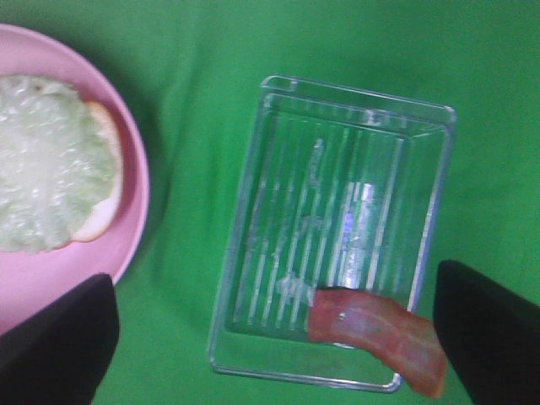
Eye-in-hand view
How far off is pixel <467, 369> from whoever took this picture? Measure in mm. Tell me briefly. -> Roughly 105mm from the viewpoint.
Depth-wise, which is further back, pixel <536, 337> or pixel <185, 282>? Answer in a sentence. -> Pixel <185, 282> is further away.
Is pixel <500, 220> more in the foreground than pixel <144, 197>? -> no
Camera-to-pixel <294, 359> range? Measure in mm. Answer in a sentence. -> It's 329mm away.
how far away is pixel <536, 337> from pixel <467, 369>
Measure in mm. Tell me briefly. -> ~31mm
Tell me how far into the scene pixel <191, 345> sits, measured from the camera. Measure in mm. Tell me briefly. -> 321mm from the camera.
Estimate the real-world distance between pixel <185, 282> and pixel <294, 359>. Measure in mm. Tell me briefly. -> Estimated: 104mm.
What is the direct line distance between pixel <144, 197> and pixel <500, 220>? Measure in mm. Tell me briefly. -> Around 272mm, point to point.
